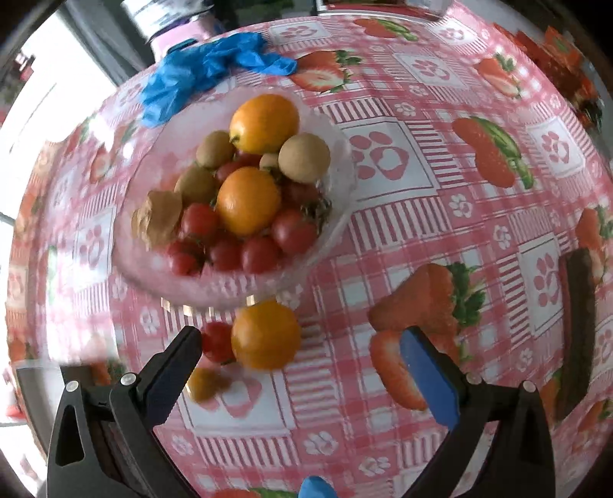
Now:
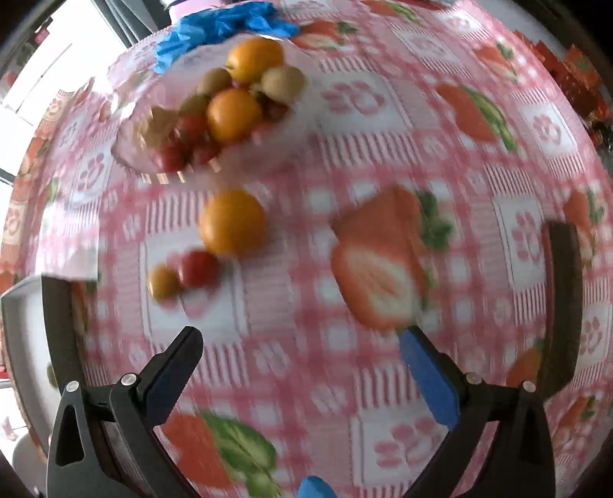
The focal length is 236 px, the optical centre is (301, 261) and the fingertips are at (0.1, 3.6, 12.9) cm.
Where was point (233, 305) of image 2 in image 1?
[278, 403]
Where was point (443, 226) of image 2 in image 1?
[474, 297]
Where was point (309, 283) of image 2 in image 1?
[352, 378]
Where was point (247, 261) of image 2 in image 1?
[288, 363]
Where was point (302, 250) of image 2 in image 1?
[343, 349]
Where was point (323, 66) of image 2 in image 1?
[335, 116]
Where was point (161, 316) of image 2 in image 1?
[202, 413]
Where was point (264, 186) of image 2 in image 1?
[296, 285]
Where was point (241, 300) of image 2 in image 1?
[286, 398]
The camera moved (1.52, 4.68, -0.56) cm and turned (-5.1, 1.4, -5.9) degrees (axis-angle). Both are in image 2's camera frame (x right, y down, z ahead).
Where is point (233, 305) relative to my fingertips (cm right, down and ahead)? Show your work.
Match in image 1: (278, 403)
Lens distortion: too large to triangulate
Depth ≈ 13.7 cm
Right of the camera ≈ -4.1 cm
Down from the camera ≈ 2.6 cm
Offset = (right, down, depth) - fingertips = (-4.1, 2.6, 13.7) - (0.1, 3.6, 12.9) = (-4.2, -1.0, 0.8) cm
Would closing now pinch that exact spot? maybe
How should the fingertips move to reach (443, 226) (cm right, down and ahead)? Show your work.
Match in image 1: (474, 297)
Lens distortion: too large to triangulate
Depth ≈ 13.5 cm
Right of the camera ≈ 9.4 cm
Down from the camera ≈ -2.3 cm
Offset = (right, down, depth) - fingertips = (9.4, -2.3, 13.5) - (0.1, 3.6, 12.9) = (9.3, -5.9, 0.6) cm
Would closing now pinch that exact spot? no
